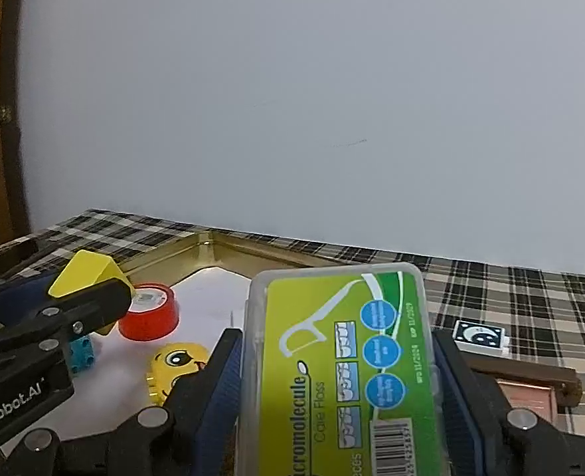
From the viewpoint of this photo, the surface at (277, 283) is 11.4 cm away.
Measured from the camera, the surface at (148, 436) is 7.2 cm away.
For the surface at (374, 95) versus the surface at (56, 146), the deeper object is the surface at (56, 146).
